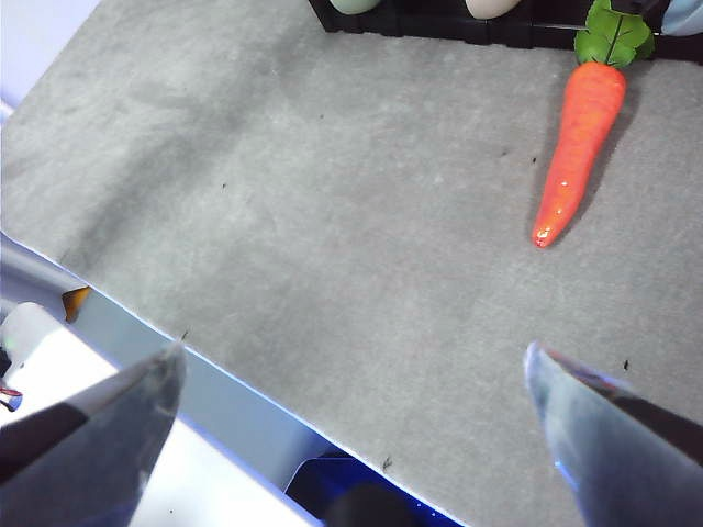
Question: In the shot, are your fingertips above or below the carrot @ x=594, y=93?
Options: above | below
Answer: below

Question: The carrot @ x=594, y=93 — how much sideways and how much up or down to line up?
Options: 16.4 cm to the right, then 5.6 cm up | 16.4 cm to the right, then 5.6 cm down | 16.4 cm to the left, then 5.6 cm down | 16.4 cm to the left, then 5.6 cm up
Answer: 16.4 cm to the right, then 5.6 cm up

